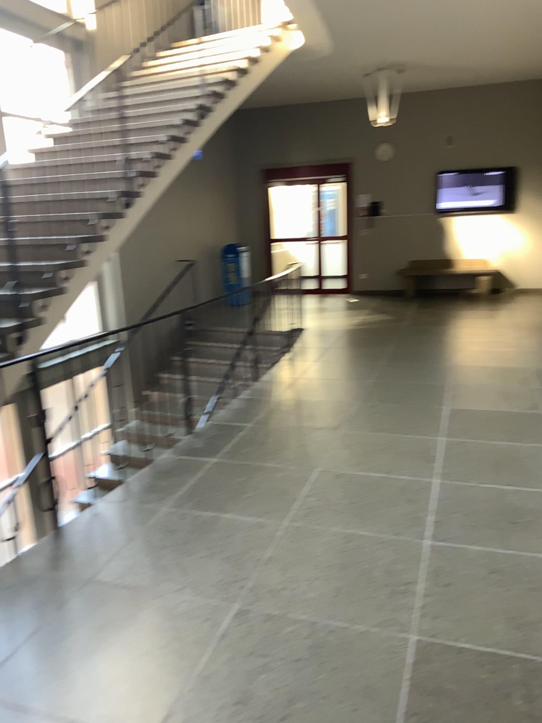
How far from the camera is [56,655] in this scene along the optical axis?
7.12 ft

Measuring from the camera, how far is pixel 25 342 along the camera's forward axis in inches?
147

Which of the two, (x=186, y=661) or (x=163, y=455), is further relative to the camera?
(x=163, y=455)

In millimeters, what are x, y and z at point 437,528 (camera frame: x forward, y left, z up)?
(2912, -802, -818)

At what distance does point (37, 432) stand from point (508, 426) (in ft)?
10.1

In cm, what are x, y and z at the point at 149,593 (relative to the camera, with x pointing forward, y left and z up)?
(251, 51, -98)

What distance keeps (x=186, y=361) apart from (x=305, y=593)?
2541 mm

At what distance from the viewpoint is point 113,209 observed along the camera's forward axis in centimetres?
473

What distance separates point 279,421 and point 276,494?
3.98 ft

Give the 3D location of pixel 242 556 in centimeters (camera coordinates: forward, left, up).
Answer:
(275, 13, -90)

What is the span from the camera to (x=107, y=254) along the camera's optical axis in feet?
15.4

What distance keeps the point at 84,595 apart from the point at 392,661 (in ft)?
4.19

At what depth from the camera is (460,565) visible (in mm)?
2602

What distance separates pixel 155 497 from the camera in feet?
11.1

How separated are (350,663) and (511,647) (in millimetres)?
577

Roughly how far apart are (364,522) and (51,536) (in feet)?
5.12

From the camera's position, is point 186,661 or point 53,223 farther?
point 53,223

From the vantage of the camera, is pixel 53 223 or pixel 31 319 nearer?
pixel 31 319

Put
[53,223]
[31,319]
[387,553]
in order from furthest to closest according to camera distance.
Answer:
[53,223] → [31,319] → [387,553]

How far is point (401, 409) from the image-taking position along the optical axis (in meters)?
4.68

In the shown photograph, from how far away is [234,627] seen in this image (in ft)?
7.48

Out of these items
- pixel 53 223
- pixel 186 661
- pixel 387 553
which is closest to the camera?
pixel 186 661

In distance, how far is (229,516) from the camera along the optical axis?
3123 millimetres
